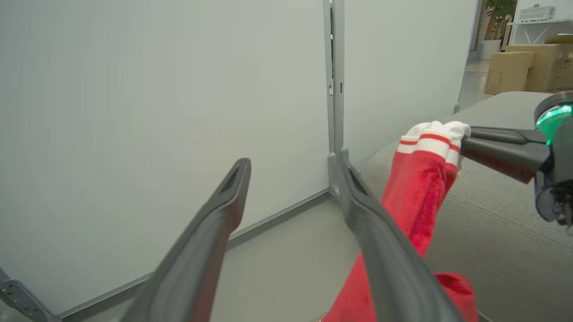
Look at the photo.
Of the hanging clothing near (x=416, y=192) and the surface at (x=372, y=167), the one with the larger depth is the surface at (x=372, y=167).
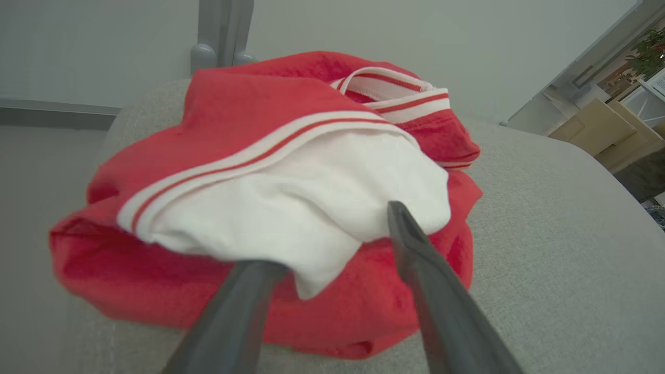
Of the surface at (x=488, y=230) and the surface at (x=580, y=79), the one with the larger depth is the surface at (x=580, y=79).
